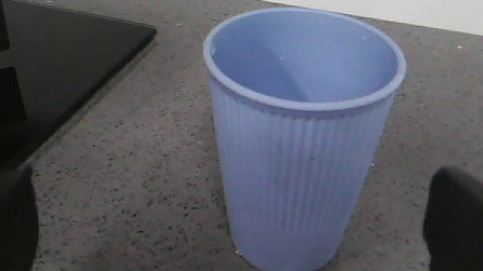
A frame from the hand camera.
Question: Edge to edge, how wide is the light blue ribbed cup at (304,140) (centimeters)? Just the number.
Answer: 6.9

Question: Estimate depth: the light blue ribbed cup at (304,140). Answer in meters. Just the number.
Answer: 0.192

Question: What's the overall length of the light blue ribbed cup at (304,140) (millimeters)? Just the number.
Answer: 117

